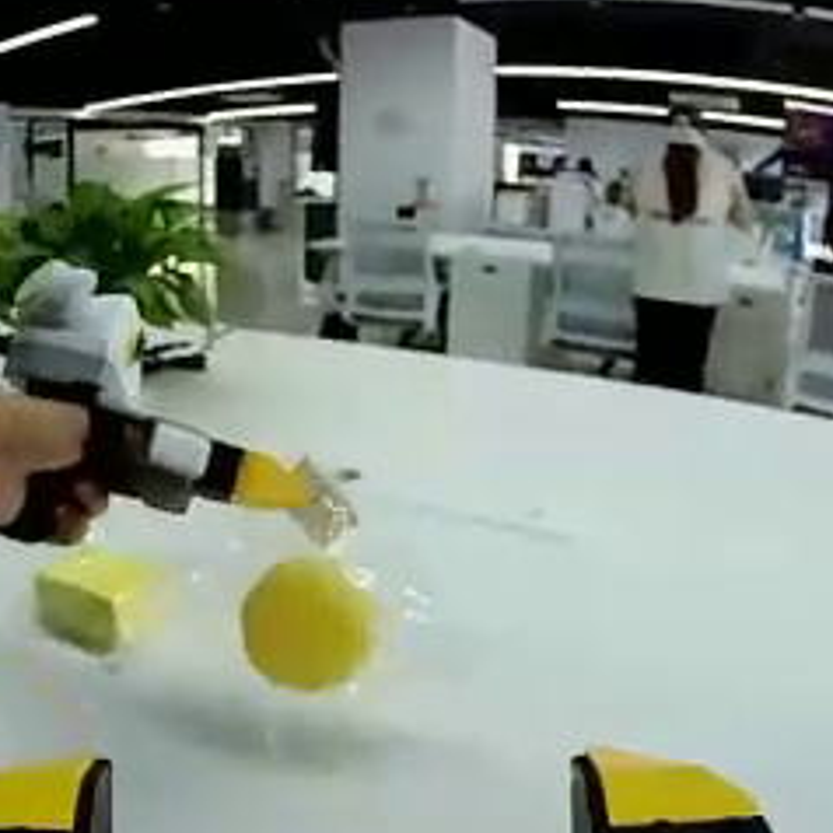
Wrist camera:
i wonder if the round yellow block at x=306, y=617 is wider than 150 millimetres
no

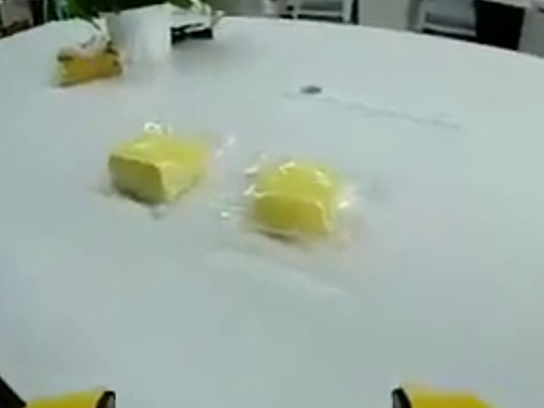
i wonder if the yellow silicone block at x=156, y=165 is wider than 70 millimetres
yes

